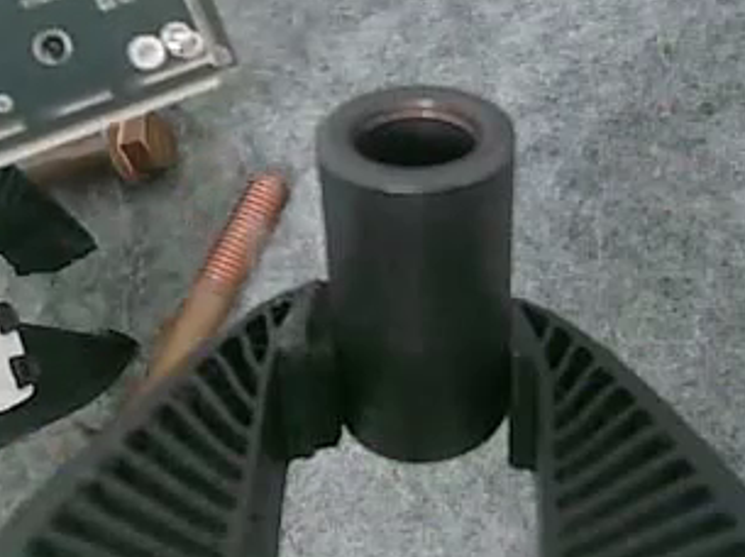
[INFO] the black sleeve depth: 110 mm
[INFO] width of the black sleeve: 20 mm
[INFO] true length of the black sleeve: 43 mm
